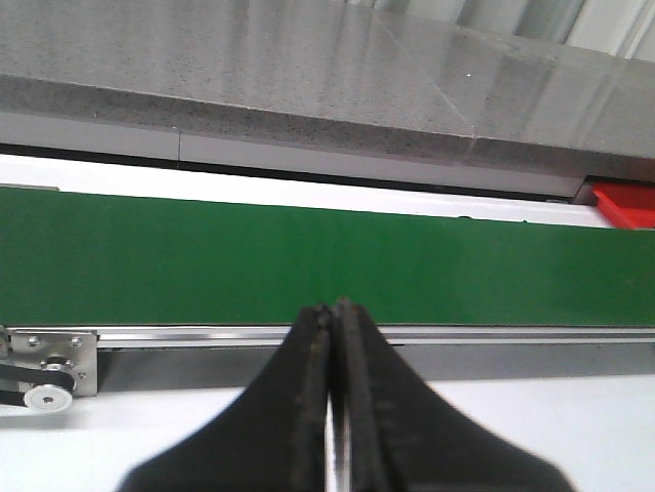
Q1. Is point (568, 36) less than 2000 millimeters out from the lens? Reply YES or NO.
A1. YES

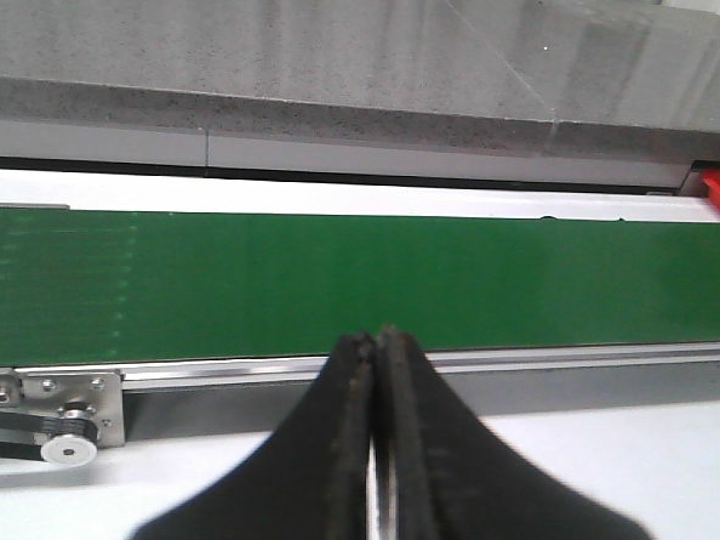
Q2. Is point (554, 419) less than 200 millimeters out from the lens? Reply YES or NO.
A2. NO

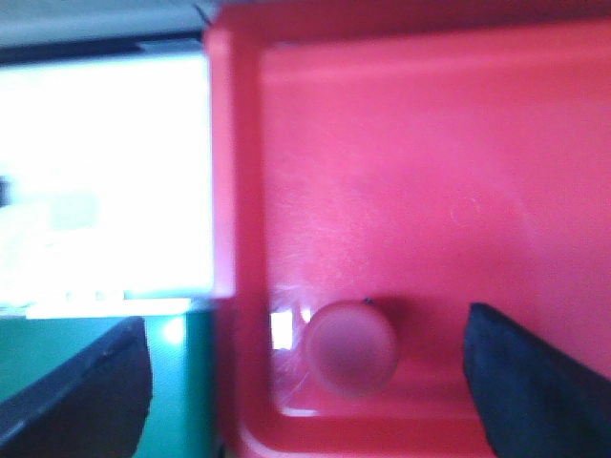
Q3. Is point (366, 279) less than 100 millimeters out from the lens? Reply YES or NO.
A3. NO

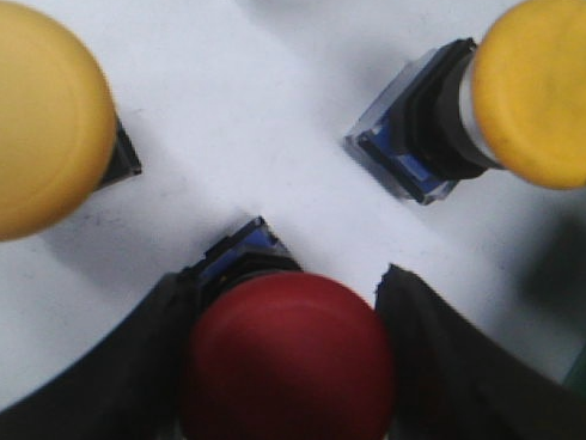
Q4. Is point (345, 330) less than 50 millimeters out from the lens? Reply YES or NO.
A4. NO

